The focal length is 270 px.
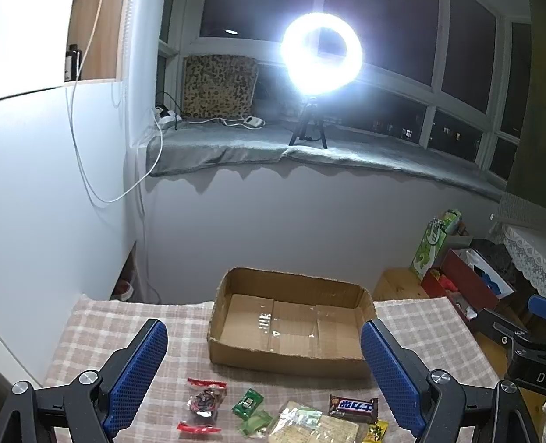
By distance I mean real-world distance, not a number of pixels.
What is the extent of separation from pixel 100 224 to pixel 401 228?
987 millimetres

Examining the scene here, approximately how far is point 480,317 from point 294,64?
820 millimetres

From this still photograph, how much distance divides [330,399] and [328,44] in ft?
3.099

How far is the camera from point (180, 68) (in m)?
1.172

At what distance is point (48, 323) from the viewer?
29.5cm

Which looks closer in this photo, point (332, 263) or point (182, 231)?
point (182, 231)

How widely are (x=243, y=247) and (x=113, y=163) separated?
49.6 cm

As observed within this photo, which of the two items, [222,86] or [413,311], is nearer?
[413,311]

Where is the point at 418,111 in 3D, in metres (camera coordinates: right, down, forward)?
(0.962, -0.751, 1.499)

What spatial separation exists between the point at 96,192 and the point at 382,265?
1.023 meters

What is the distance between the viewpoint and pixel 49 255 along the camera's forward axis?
322mm

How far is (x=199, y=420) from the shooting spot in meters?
0.267

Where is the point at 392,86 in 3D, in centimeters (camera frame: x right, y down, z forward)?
(72.9, -84.5, 139.1)

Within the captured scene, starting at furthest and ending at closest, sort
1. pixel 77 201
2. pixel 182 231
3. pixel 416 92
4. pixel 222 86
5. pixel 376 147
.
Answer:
pixel 416 92 → pixel 222 86 → pixel 376 147 → pixel 182 231 → pixel 77 201

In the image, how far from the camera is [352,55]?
0.742 m

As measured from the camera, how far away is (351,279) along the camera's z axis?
1.041m

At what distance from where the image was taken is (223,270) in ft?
3.049

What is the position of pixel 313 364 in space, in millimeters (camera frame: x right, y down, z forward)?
(56, 192, 326)

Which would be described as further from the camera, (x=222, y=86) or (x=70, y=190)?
(x=222, y=86)

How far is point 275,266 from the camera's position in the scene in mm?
953

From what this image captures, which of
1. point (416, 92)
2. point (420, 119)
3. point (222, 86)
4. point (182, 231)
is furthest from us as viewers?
point (420, 119)

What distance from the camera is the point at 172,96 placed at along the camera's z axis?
48.08 inches

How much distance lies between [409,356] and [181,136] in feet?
2.811
